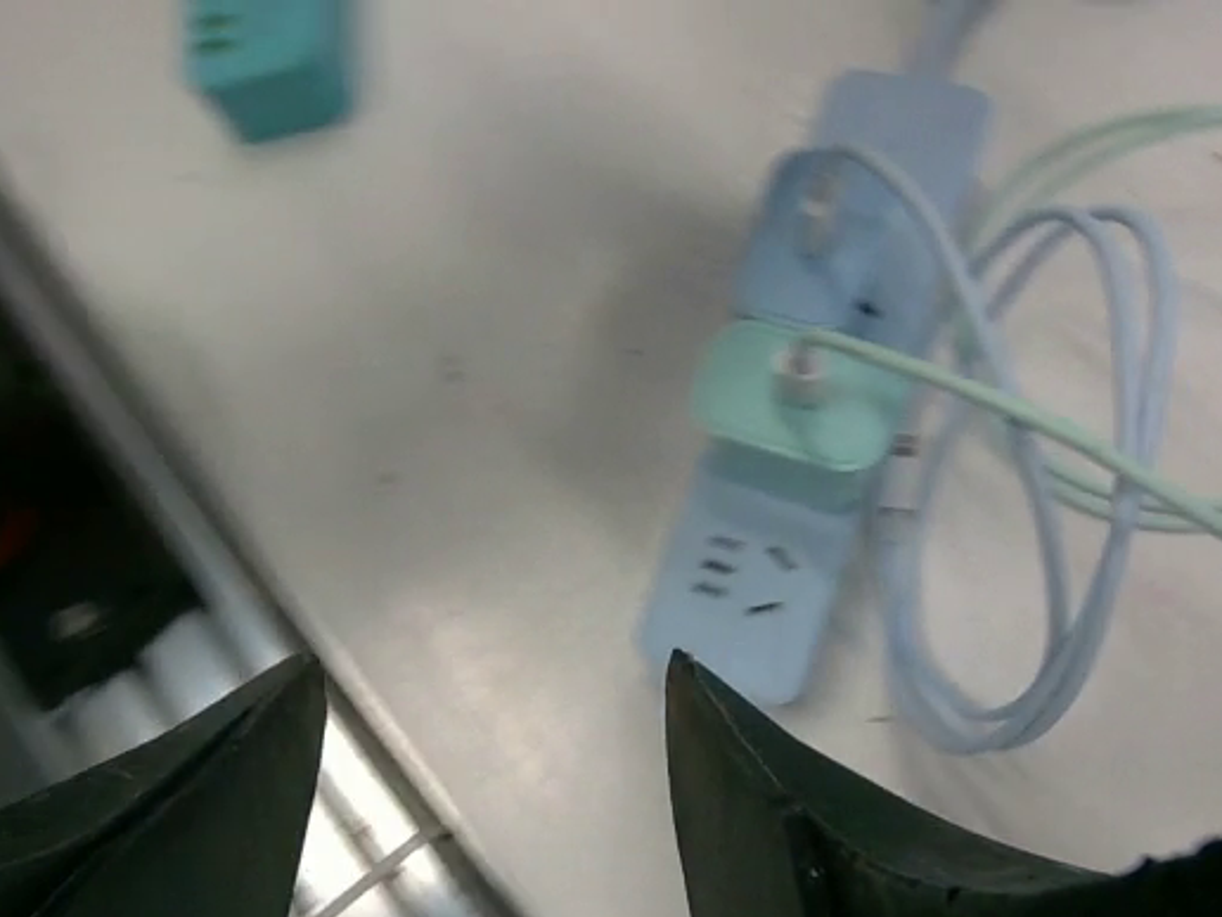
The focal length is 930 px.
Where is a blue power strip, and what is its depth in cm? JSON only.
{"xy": [766, 534], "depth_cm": 23.8}
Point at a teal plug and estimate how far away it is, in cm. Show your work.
Position in the image: (264, 58)
Opposite edges: (188, 71), (349, 71)
Span in pixels = 349 - 188 = 161 px
Physical span ≈ 5.3 cm
Depth = focal length * physical span / span in pixels = 930 * 5.3 / 161 = 30.6 cm
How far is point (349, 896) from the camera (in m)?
0.275
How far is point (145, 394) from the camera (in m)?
0.326
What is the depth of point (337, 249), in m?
0.318
